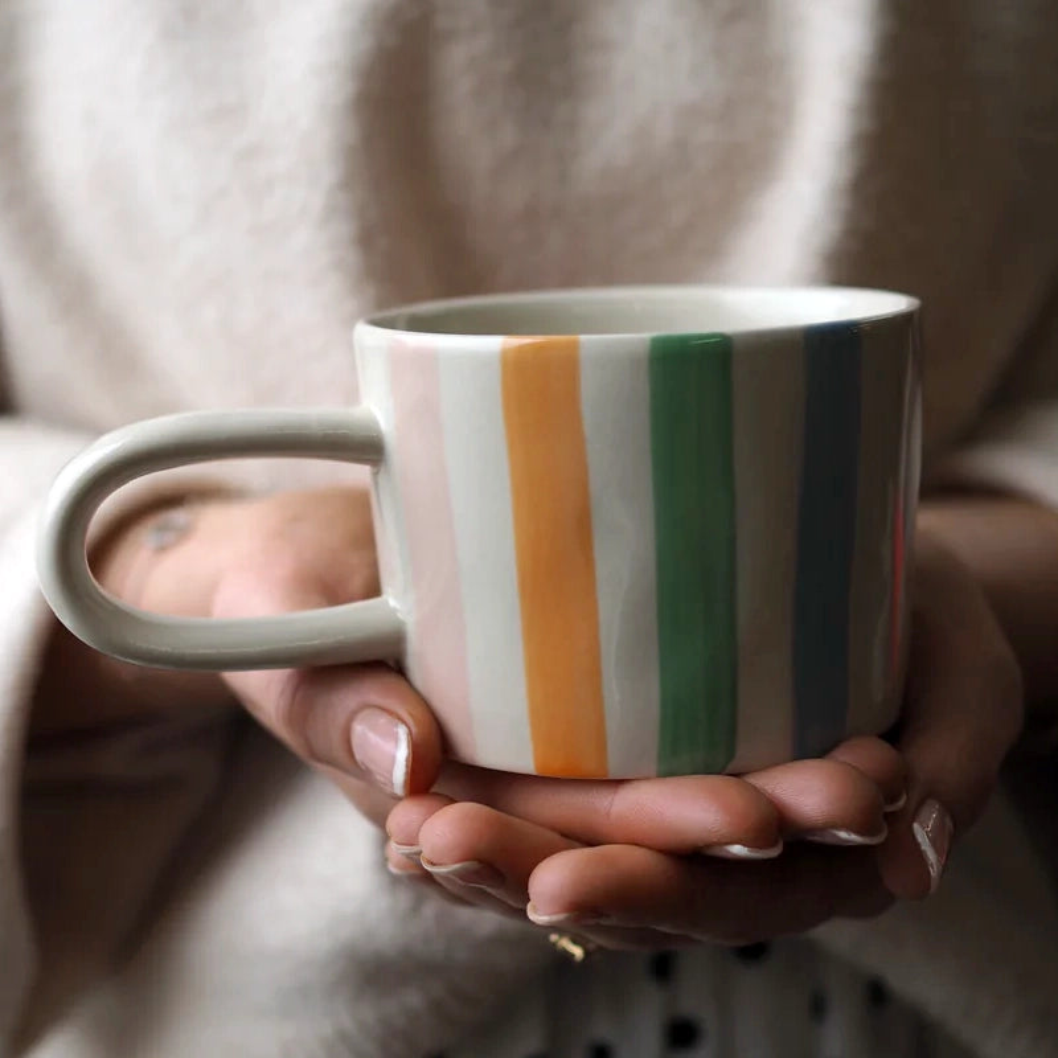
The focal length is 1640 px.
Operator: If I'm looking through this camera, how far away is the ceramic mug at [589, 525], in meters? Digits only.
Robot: 0.244
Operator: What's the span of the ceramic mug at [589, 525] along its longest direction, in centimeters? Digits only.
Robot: 13.3
